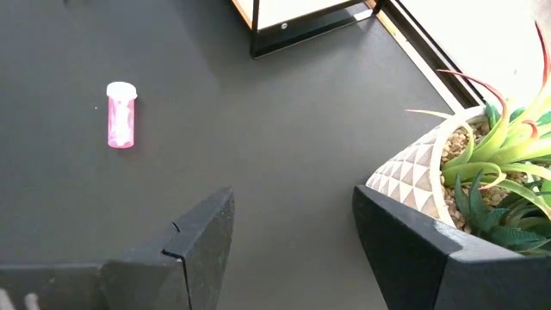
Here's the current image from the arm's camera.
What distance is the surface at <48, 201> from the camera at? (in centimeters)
About 25.3 centimeters
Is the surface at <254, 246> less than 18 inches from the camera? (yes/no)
Yes
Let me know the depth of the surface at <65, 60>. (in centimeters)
About 30.7 centimeters
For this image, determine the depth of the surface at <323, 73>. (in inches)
About 13.6 inches
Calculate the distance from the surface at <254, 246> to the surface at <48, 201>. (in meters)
About 0.192 meters
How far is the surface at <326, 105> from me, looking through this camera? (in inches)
About 13.0 inches
